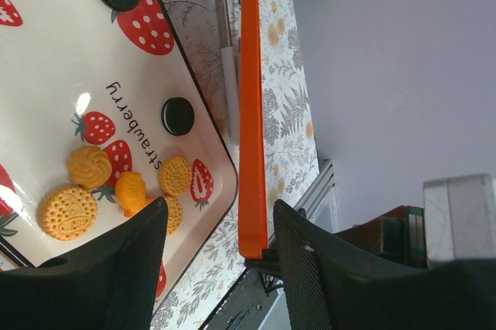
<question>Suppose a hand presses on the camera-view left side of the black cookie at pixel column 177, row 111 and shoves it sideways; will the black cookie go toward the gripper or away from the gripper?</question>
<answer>Toward the gripper</answer>
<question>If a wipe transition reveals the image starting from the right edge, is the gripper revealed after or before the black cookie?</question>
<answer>Before</answer>
